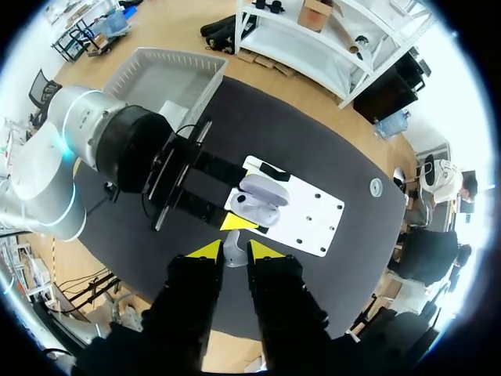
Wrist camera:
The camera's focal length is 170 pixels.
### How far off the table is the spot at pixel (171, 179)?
8.7 in

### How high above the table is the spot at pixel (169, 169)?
8.7 in

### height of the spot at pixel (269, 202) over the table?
8.9 in

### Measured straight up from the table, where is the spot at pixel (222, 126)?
0.0 in

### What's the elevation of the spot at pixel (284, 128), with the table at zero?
0.0 in

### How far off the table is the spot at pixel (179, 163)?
8.6 in

